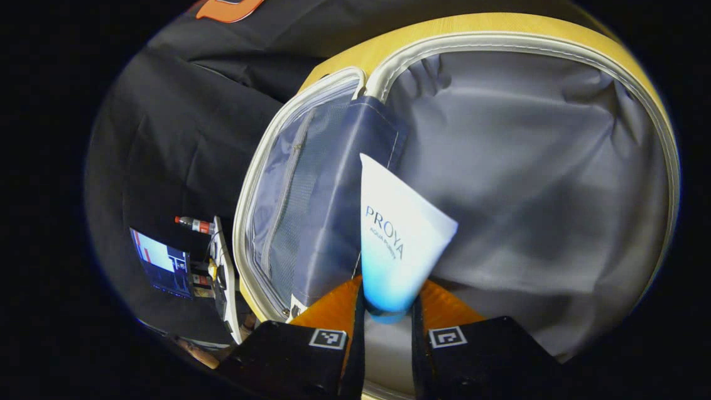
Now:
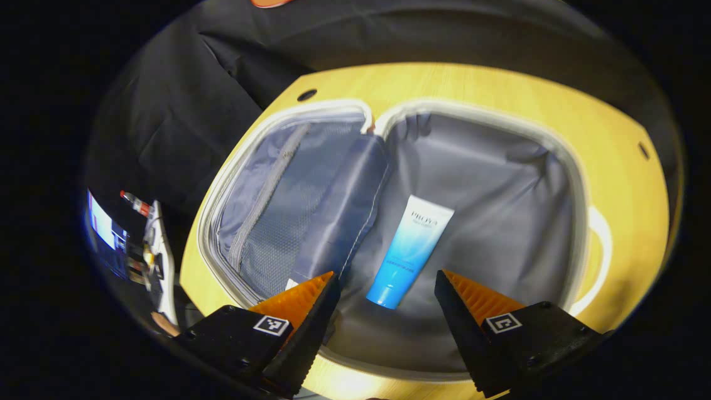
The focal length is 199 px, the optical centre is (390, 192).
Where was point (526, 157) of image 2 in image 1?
[588, 93]
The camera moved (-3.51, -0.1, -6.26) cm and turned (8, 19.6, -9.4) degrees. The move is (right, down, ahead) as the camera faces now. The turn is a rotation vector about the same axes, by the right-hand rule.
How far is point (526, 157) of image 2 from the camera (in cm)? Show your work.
Match in image 1: (588, 93)
Lens distortion: too large to triangulate
Depth by eye ≈ 20.0 cm
